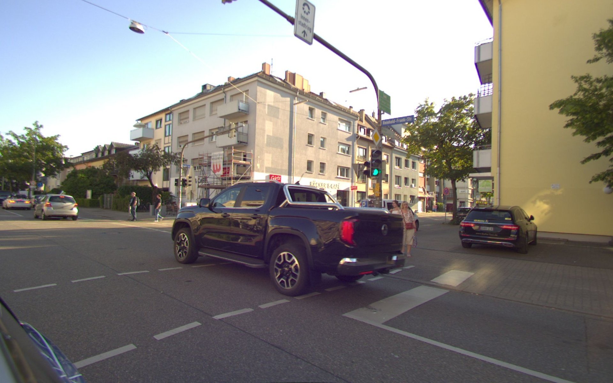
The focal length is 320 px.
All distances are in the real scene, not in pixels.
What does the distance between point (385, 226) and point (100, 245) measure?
8409 mm

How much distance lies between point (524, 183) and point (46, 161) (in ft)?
179

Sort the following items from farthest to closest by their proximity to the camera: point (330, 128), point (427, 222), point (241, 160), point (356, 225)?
point (330, 128) → point (241, 160) → point (427, 222) → point (356, 225)

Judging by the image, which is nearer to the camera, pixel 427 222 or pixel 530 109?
pixel 427 222

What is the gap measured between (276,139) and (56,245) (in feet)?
75.0

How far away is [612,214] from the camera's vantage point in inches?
512

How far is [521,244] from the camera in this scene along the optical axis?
936 centimetres

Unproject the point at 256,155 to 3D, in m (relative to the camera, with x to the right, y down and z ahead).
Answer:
(-4.07, -3.06, 28.47)

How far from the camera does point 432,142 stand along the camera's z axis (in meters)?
23.1

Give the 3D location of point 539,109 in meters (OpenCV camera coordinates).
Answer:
(11.03, -3.65, 14.76)

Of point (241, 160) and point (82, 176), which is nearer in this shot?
point (241, 160)

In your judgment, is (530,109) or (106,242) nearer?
(106,242)

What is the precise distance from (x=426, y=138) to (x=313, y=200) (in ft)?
69.4

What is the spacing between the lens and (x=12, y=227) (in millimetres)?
13344

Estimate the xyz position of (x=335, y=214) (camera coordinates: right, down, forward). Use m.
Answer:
(0.45, 0.31, 4.34)

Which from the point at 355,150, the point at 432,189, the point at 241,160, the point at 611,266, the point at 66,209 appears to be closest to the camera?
the point at 611,266

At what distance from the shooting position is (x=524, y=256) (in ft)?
30.2

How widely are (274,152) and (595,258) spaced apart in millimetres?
24356

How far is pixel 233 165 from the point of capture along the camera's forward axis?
28117 mm

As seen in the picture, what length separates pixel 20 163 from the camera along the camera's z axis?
42.6m

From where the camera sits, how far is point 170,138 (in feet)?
131

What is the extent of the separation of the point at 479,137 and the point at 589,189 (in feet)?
44.1

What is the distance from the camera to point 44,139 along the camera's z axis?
140 feet
